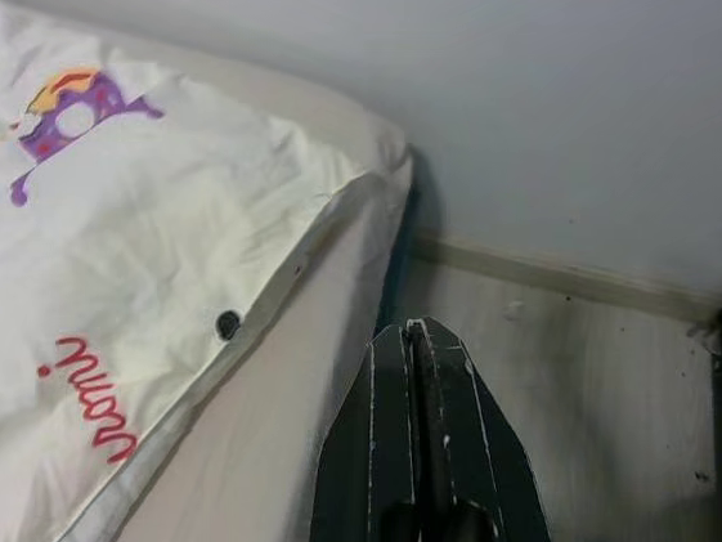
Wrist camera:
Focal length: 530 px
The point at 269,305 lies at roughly 389 mm from the camera.
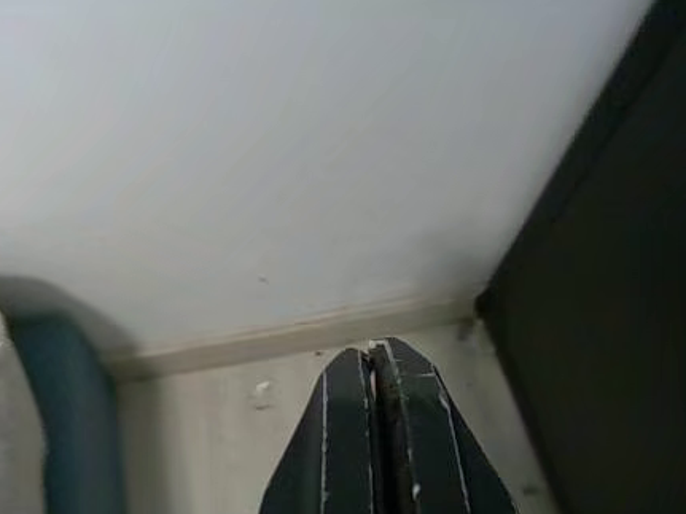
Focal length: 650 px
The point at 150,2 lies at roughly 376 mm from the camera.
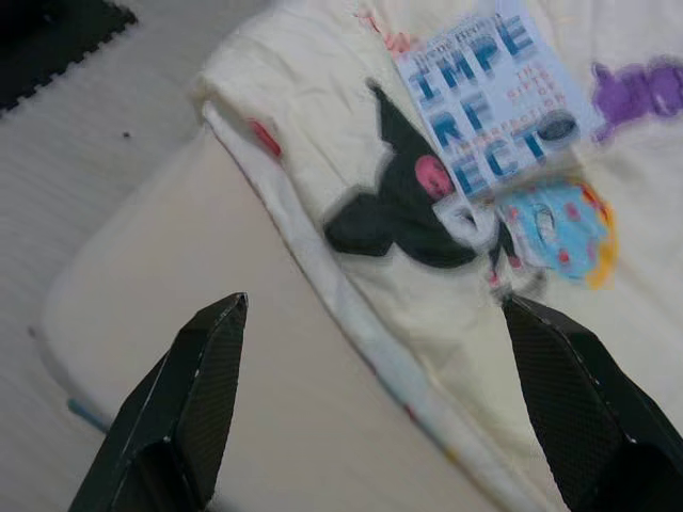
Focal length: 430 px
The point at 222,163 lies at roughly 463 mm from the camera.
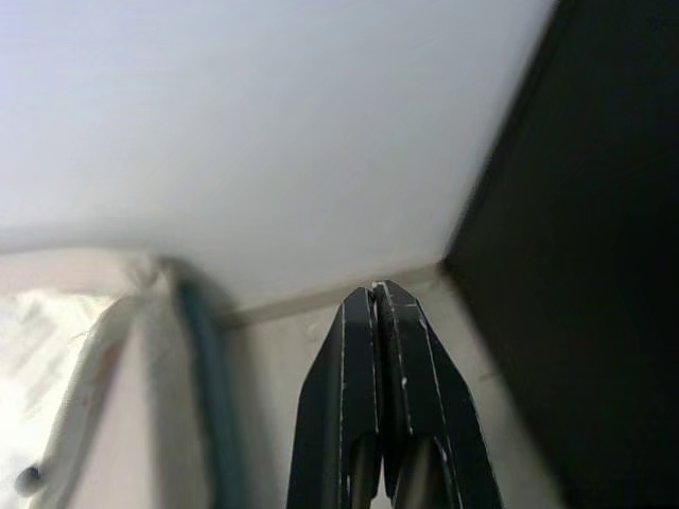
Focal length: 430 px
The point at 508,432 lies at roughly 802 mm from the camera.
